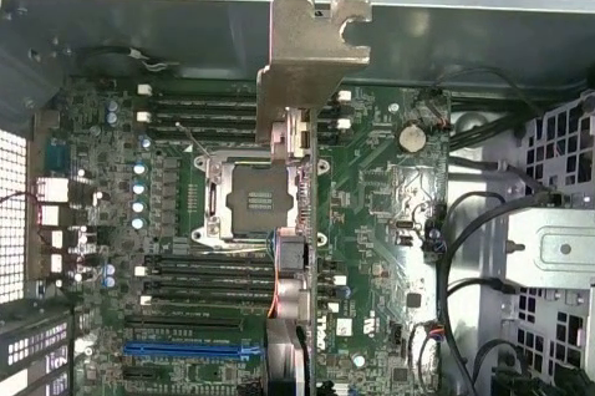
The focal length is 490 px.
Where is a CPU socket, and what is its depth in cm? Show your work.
Location: (250, 191)
Opposite edges: (244, 151), (244, 244)
Size in the image = 244 - 151 = 93 px
Real size ≈ 7.1 cm
Depth = focal length × real size / size in the image = 490 × 7.1 / 93 = 37.4 cm
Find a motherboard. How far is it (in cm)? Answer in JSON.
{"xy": [193, 203], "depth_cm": 37.5}
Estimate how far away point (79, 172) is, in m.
0.368
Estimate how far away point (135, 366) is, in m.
0.380
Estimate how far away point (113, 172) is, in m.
0.376
